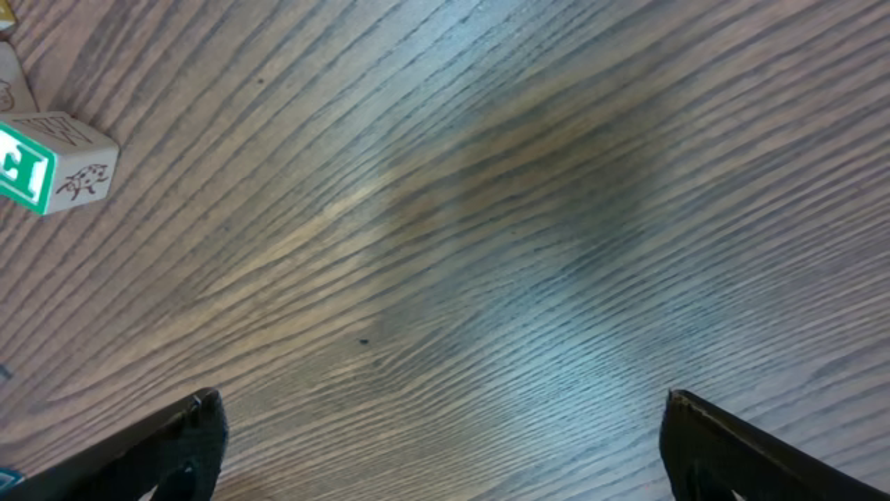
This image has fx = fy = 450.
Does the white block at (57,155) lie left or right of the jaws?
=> left
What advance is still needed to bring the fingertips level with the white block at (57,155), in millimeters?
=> approximately 99 millimeters
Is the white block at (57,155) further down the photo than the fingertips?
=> no
